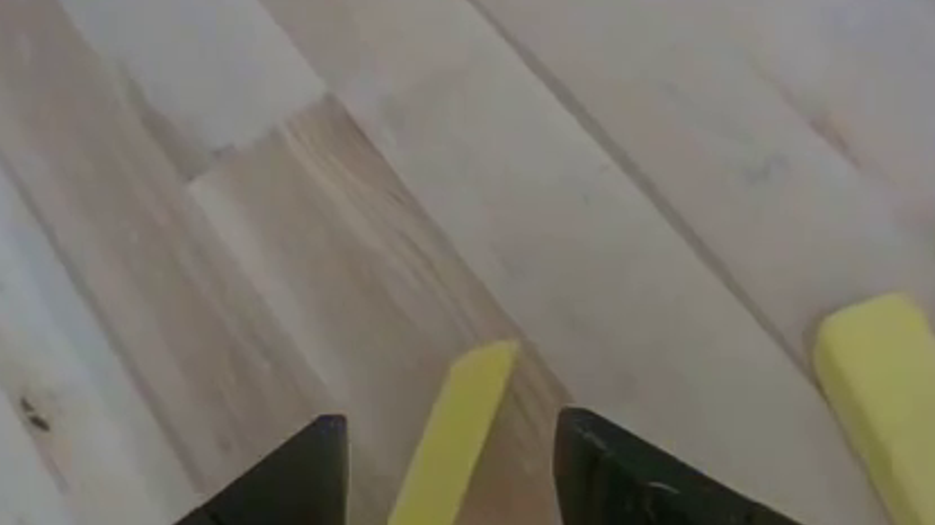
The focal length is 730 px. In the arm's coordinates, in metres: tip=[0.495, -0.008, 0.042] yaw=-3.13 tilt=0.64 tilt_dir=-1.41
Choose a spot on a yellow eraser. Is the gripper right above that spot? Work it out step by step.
Yellow eraser: pixel (465, 408)
Spot straight below the gripper: (467, 463)
Error right in the picture ≈ 0.000 m
Error up in the picture ≈ 0.011 m
Picture right, in the arm's axes = (cos(yaw), sin(yaw)) = (cos(-3.13), sin(-3.13)) = (-1.000, -0.012)
Picture up, in the arm's axes = (-sin(yaw), cos(yaw)) = (0.012, -1.000)
Move = error right × picture right + error up × picture up = 0.000 × (-1.000, -0.012) + 0.011 × (0.012, -1.000) = (0.000, -0.011) m
New position = tip + move = (0.495, -0.008) + (0.000, -0.011) = (0.495, -0.019) m
Length of the move = √(0.000² + (-0.011)²) = 0.011 m
Lined up (within 0.02 m)? 0.011 < 0.02, so yes
